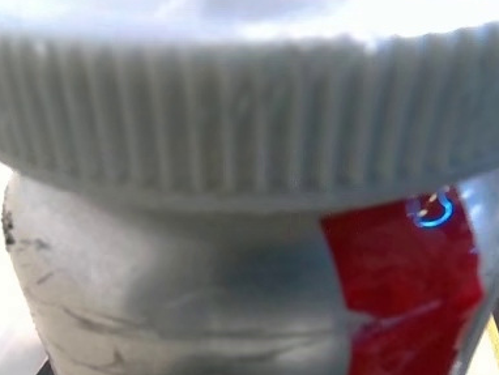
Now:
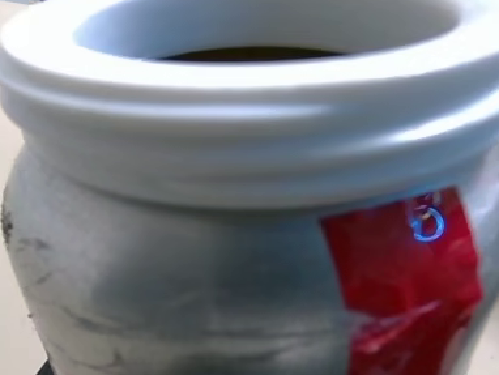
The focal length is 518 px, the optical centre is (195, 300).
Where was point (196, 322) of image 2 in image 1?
moved
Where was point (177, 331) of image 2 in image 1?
moved
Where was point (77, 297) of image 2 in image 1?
moved
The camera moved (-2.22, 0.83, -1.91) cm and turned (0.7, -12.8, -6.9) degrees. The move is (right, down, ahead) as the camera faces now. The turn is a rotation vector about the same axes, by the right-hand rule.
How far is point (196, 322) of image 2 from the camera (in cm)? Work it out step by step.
Same point in image 1: it moved, so can't triangulate
Depth ≈ 5.7 cm
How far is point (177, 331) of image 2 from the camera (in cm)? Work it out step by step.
Same point in image 1: it moved, so can't triangulate
Depth ≈ 5.8 cm
